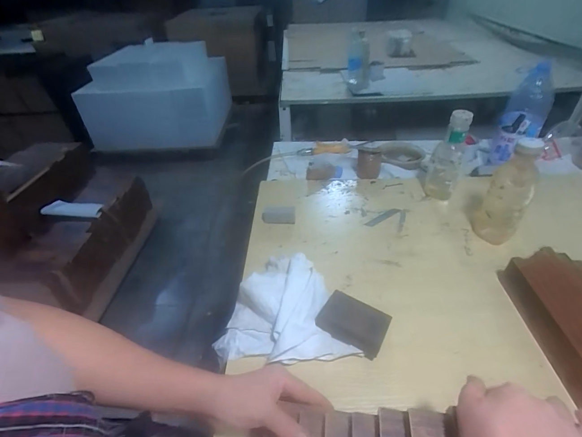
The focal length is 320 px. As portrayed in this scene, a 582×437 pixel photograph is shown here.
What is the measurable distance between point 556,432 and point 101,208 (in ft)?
6.145

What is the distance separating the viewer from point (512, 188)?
558mm

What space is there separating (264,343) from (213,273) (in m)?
1.383

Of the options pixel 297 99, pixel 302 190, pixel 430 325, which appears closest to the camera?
pixel 430 325

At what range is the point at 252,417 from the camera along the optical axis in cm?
34.0

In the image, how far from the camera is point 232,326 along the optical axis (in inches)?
20.14

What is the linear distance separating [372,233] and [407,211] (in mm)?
118

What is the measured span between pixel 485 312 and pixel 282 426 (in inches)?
15.08

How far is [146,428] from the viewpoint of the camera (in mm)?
353

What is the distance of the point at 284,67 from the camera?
1.568 meters

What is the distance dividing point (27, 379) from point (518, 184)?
68.5cm

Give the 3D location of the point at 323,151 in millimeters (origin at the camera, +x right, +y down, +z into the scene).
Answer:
(101, -206, 978)

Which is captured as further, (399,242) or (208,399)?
(399,242)

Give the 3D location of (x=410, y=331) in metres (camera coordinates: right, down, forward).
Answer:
(0.190, 0.180, 0.507)

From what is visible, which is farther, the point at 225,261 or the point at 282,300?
the point at 225,261

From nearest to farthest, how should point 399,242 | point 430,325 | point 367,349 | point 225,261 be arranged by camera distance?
1. point 367,349
2. point 430,325
3. point 399,242
4. point 225,261

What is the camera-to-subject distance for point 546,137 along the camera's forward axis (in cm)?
90.2

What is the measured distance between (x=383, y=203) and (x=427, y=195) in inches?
4.57

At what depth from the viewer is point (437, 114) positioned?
1.509m

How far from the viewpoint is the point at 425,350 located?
0.485 meters

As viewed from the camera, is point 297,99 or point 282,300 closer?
point 282,300

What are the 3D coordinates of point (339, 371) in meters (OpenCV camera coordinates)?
(0.071, 0.224, 0.466)

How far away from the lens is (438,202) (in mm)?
754
